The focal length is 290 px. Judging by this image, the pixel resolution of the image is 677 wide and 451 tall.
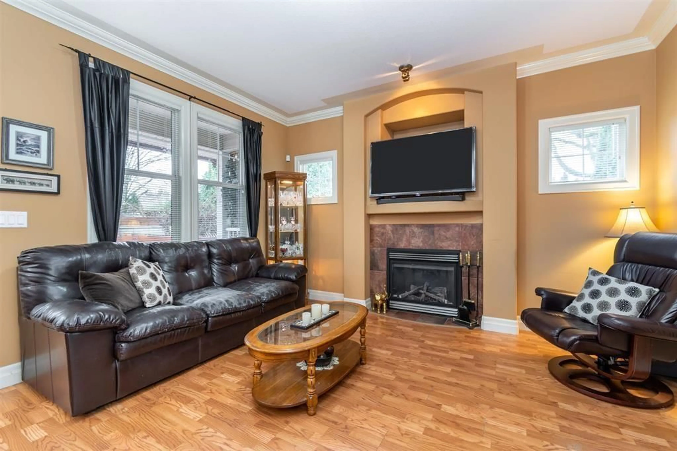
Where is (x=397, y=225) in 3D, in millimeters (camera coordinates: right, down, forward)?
(859, 1, 4246)

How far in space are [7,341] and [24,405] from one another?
0.61 meters

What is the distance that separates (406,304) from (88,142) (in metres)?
4.02

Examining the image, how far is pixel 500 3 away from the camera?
7.81 ft

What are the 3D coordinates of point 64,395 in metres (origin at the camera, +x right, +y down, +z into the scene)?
(-1.72, 1.07, 1.83)

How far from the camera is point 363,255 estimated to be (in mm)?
4246

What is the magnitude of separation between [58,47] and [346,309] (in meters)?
3.37

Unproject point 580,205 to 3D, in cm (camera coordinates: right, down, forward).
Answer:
(261, -22, 315)

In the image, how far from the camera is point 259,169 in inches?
174

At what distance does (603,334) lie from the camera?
1933 millimetres

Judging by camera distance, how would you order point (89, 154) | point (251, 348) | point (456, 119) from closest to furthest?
point (251, 348), point (89, 154), point (456, 119)

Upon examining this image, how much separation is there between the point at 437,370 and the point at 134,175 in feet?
11.5

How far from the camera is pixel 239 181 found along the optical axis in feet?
14.1

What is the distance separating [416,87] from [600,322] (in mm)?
3153

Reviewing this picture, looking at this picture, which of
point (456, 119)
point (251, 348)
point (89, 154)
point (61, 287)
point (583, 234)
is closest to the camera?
point (251, 348)

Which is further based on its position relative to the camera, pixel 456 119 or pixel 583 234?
pixel 456 119

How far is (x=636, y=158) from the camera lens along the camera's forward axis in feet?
9.66

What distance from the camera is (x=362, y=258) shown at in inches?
167

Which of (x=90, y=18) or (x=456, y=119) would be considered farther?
(x=456, y=119)

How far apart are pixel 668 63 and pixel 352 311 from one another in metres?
3.64

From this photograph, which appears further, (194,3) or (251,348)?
(194,3)

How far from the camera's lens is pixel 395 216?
13.9 ft

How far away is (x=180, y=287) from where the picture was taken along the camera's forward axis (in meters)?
2.96
